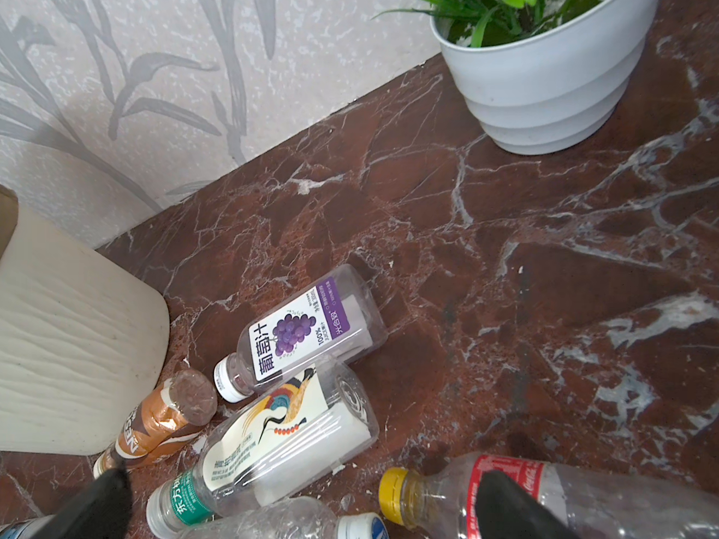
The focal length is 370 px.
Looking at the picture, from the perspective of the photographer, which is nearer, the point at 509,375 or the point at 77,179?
the point at 509,375

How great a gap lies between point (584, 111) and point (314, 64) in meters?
0.309

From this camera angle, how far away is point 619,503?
18.0cm

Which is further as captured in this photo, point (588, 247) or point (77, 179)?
point (77, 179)

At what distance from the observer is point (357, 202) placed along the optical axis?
398 mm

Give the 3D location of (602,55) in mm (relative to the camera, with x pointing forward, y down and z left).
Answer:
(246, -117, -139)

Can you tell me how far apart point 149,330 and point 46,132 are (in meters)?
0.349

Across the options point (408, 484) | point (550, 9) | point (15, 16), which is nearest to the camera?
point (408, 484)

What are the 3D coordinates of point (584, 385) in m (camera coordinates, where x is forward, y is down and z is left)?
(0.248, 0.066, -0.132)

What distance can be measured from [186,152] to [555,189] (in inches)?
19.34

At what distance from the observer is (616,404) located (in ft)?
0.781

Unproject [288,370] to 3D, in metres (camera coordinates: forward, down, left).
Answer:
(0.297, 0.078, 0.060)

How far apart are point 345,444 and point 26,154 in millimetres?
650

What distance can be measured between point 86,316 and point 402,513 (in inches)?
14.00

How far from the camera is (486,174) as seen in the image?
0.344 metres

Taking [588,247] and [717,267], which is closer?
[717,267]

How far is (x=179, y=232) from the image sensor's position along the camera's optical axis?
0.537 meters

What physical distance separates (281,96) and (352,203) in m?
0.201

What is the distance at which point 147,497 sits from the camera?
0.350 metres

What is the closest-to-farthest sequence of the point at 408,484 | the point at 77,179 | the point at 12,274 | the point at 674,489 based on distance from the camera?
1. the point at 674,489
2. the point at 408,484
3. the point at 12,274
4. the point at 77,179

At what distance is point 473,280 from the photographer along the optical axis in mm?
307

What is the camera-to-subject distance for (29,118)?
18.42 inches

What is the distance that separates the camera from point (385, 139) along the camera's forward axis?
0.422 meters
